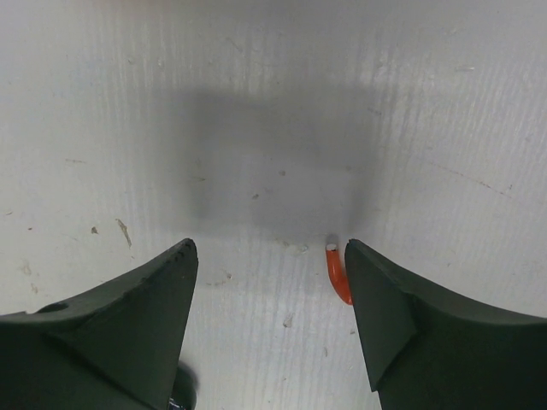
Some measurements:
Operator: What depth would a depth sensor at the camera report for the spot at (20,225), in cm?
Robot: 17.1
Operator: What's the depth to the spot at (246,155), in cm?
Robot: 14.6
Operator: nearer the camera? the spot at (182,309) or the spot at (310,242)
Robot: spot at (182,309)
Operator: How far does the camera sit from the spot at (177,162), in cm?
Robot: 15.0
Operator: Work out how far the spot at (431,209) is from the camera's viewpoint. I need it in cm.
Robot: 14.9
